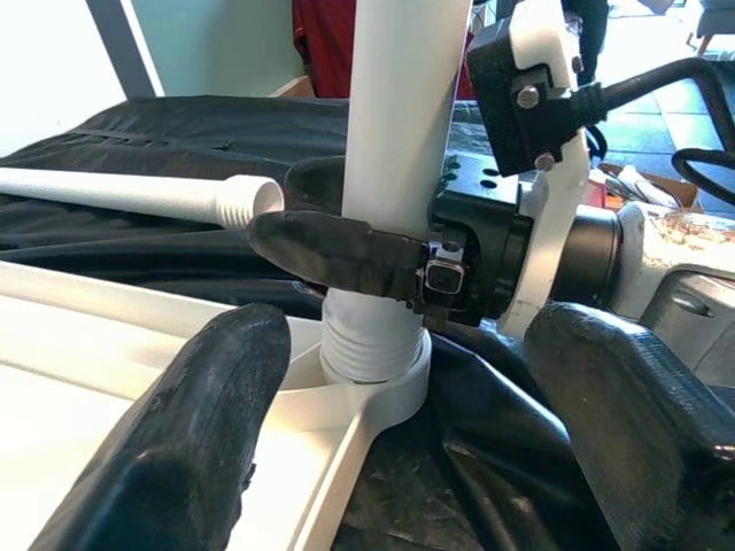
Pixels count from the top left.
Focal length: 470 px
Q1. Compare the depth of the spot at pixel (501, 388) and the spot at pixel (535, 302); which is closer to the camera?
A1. spot at pixel (535, 302)

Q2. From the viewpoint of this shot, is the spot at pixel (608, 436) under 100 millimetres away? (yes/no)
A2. Yes

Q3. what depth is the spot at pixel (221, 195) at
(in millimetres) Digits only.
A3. 403

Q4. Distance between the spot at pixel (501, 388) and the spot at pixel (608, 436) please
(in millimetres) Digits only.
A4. 166

